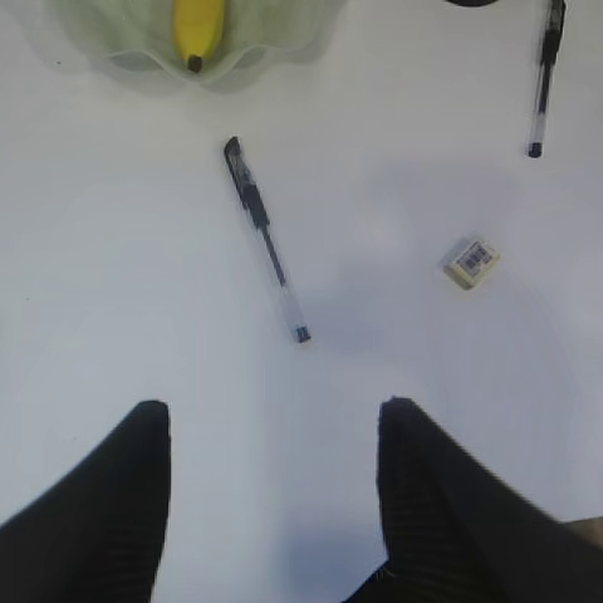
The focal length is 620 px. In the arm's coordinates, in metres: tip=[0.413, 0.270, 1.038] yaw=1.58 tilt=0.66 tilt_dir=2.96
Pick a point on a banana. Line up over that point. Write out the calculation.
Banana: pixel (195, 44)
Going straight down, the gripper lands at: (204, 454)
Offset right in the picture ≈ -0.019 m
Offset up in the picture ≈ 0.258 m
Picture right, in the arm's axes = (cos(yaw), sin(yaw)) = (cos(1.58), sin(1.58)) = (-0.009, 1.000)
Picture up, in the arm's axes = (-sin(yaw), cos(yaw)) = (-1.000, -0.009)
Move = offset right · picture right + offset up · picture up = -0.019 · (-0.009, 1.000) + 0.258 · (-1.000, -0.009) = (-0.258, -0.021) m
Goal = tip + move = (0.413, 0.270) + (-0.258, -0.021) = (0.155, 0.249) m
Distance to move = √((-0.258)² + (-0.021)²) = 0.259 m
Lined up before the move (within 0.02 m)? 0.259 ≥ 0.02, so no
